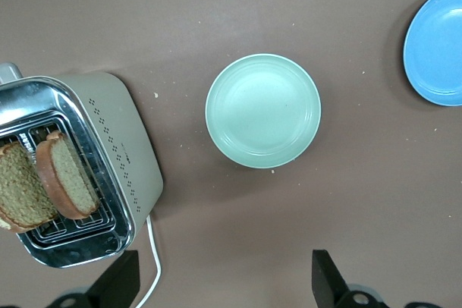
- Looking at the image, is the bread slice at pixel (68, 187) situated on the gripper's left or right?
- left
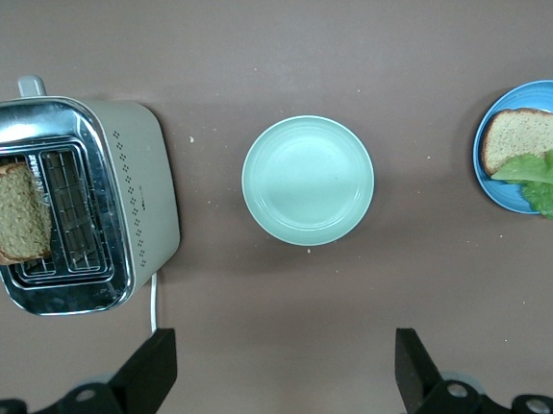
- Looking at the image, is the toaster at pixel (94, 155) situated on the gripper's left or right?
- left
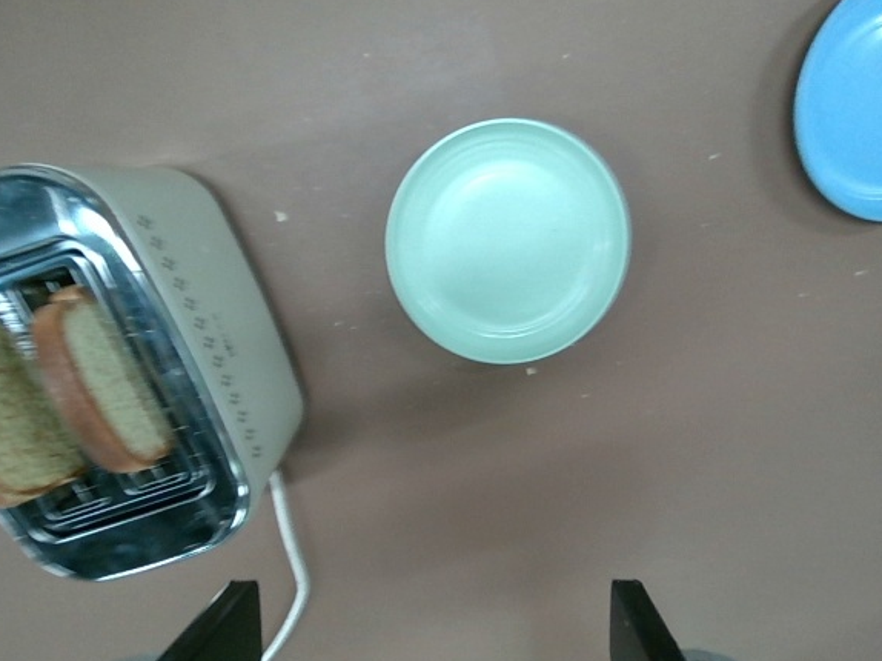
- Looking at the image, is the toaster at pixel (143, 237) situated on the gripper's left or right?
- left
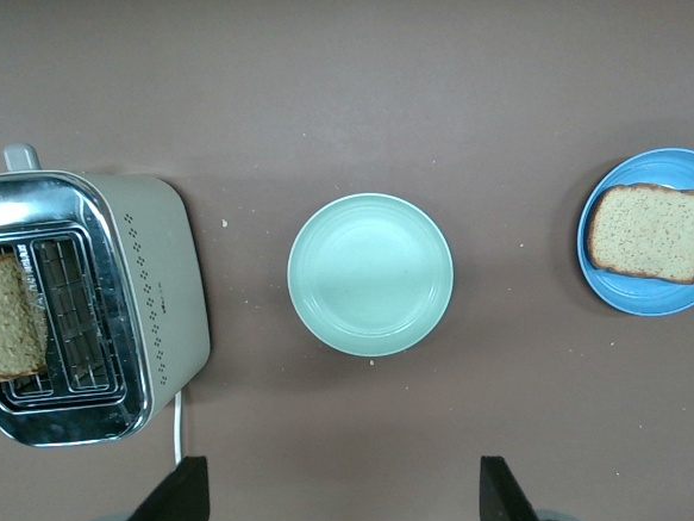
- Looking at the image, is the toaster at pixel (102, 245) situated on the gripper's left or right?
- left
